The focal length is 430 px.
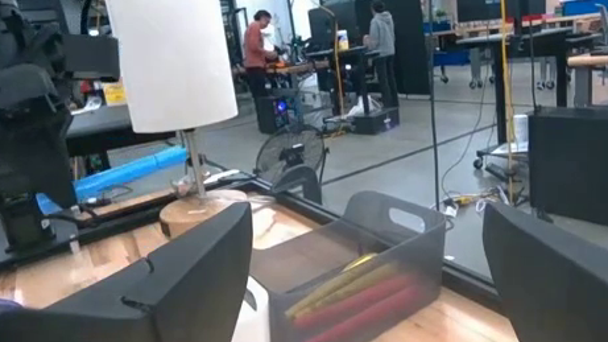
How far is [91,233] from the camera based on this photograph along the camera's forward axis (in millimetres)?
712

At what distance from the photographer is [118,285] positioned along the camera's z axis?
2.65 inches

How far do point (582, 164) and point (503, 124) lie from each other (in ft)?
3.897

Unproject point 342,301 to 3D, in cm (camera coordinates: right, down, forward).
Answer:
(3.3, 10.8, 36.2)

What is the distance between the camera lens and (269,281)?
47.9 centimetres

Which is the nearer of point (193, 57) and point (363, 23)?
point (193, 57)

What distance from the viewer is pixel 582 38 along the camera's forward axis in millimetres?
2681

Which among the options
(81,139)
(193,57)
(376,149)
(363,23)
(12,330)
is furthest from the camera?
(363,23)

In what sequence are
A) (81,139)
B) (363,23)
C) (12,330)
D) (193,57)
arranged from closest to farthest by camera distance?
(12,330) → (193,57) → (81,139) → (363,23)

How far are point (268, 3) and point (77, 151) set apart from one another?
180.83 inches

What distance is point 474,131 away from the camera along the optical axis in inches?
152.95

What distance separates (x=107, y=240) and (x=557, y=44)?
304.4cm

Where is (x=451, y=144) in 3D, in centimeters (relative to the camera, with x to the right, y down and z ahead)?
(132.1, -23.5, 373.8)

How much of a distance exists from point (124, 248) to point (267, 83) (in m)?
4.060

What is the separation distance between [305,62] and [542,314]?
4.872 m

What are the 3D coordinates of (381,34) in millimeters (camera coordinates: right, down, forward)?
(822, -1428, 4394)

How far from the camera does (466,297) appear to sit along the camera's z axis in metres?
0.427

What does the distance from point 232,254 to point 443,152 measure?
365.3cm

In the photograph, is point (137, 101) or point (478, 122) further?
point (478, 122)

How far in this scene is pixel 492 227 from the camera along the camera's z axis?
10.2 centimetres

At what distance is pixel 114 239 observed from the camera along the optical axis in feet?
2.328

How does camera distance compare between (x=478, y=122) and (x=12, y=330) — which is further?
(x=478, y=122)

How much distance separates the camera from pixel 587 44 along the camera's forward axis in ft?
8.834
